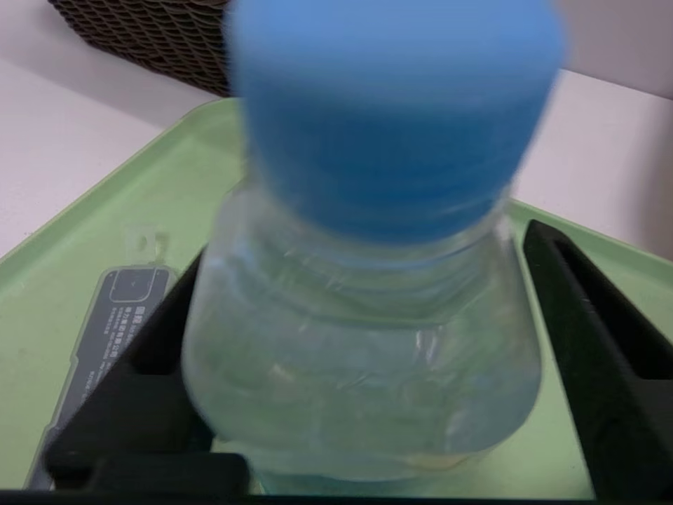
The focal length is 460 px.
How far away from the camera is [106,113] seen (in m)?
0.330

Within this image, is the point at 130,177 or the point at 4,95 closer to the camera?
the point at 130,177

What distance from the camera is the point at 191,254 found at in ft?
0.809

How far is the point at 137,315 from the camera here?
0.685 ft

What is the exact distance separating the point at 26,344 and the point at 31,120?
0.622ft

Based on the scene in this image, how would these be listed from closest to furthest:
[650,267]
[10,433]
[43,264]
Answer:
[10,433]
[650,267]
[43,264]

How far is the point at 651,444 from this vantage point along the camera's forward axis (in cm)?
6.4

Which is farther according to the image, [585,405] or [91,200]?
[91,200]

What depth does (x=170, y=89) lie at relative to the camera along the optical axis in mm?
345

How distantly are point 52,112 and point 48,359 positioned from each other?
0.677ft

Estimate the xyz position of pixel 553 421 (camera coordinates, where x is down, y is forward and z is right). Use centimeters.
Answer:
(7.1, 18.6, 9.0)

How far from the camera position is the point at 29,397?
202 millimetres

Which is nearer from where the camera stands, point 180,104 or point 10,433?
point 10,433

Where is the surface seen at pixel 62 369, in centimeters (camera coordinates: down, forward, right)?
(5.4, 21.0, -12.6)

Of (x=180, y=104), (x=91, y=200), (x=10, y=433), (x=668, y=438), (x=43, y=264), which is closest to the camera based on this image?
(x=668, y=438)

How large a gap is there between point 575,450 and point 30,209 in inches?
12.36

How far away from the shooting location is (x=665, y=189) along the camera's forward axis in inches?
10.42

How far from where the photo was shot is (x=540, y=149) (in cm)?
29.0

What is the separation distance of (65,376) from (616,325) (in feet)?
0.717

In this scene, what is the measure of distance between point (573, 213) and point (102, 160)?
294 millimetres

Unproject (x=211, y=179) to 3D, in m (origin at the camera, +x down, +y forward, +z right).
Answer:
(-0.045, 0.281, -0.077)

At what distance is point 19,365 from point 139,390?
0.604 feet

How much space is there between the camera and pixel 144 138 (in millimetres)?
312
